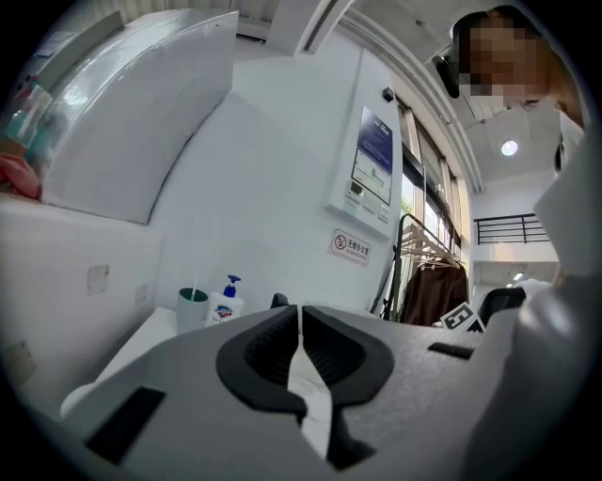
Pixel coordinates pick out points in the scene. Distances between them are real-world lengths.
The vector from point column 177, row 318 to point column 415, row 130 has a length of 3.67 meters.
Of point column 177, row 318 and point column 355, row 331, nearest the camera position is point column 355, row 331.
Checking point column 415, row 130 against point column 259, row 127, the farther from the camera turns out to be point column 415, row 130.
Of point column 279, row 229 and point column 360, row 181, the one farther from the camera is point column 360, row 181.
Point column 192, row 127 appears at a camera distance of 0.36 meters.
